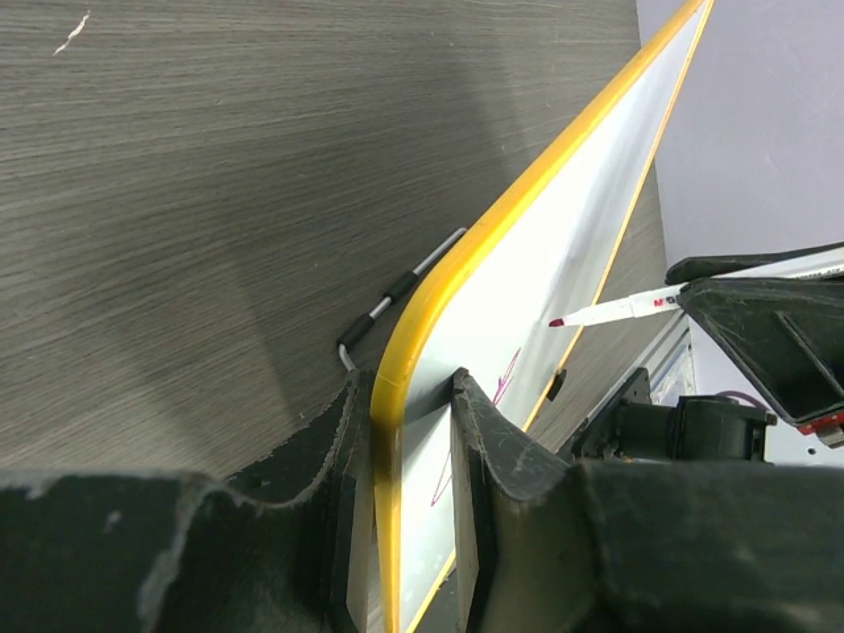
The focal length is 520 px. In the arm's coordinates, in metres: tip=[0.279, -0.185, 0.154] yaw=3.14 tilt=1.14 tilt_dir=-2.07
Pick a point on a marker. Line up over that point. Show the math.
Marker: pixel (824, 264)
Spot straight below the gripper: (203, 367)
Gap right in the image ≈ 0.147 m
Gap up in the image ≈ 0.042 m
Image right, in the arm's axes = (cos(yaw), sin(yaw)) = (cos(3.14), sin(3.14)) = (-1.000, 0.002)
Image up, in the arm's axes = (-sin(yaw), cos(yaw)) = (-0.002, -1.000)
Move = gap right * image right + gap up * image up = 0.147 * (-1.000, 0.002) + 0.042 * (-0.002, -1.000) = (-0.147, -0.042) m
Target = tip + move = (0.279, -0.185) + (-0.147, -0.042) = (0.132, -0.227) m
Distance to move = sqrt((-0.147)^2 + (-0.042)^2) = 0.153 m
Lined up before moving (within 0.02 m)? 0.153 >= 0.02, so no
